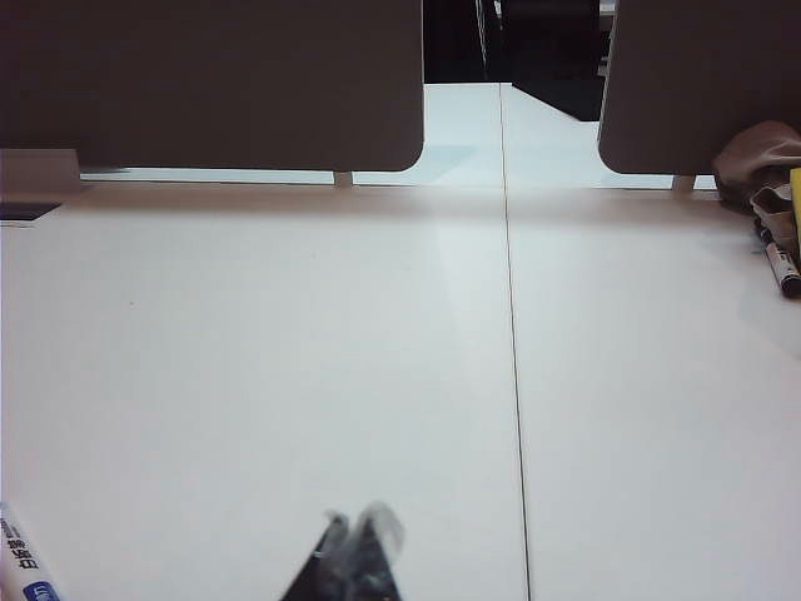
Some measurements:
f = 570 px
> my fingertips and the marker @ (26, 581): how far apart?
Approx. 23.8 cm.
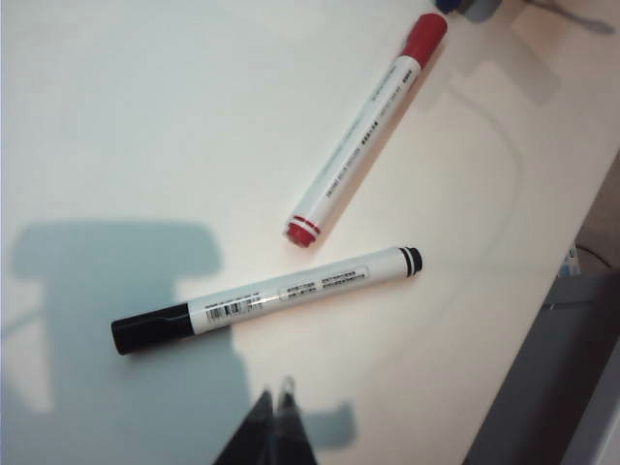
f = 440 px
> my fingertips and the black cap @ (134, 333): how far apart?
Approx. 11.2 cm.
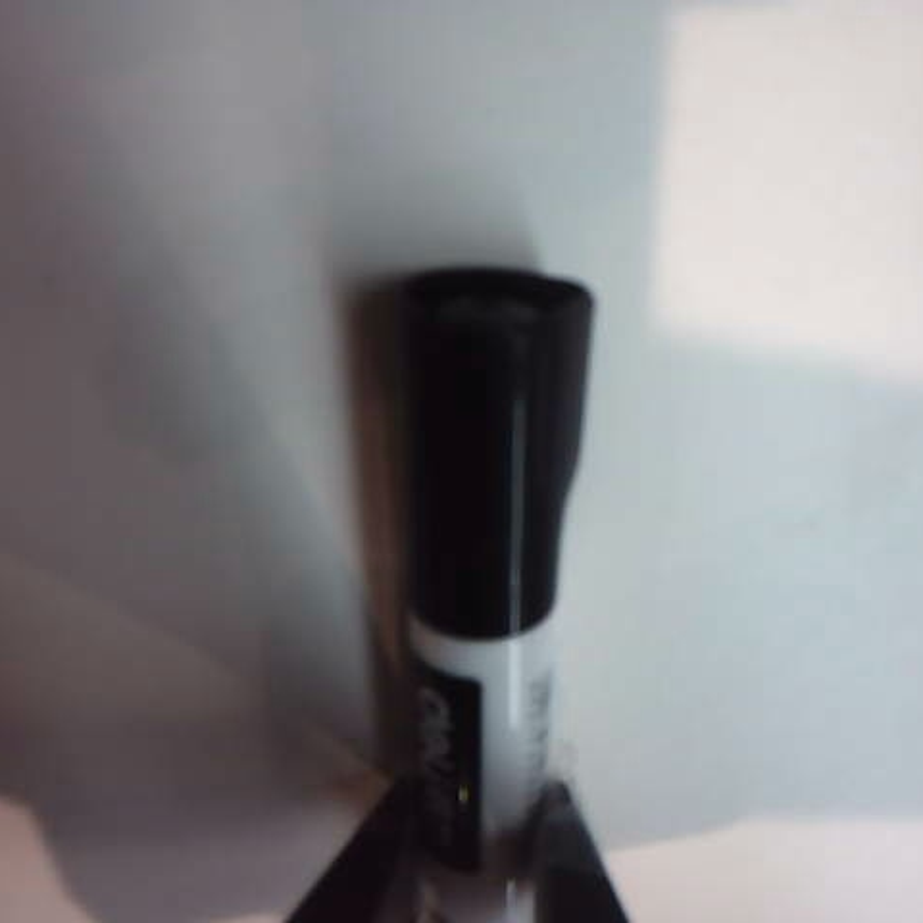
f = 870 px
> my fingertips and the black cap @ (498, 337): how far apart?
Approx. 5.5 cm.
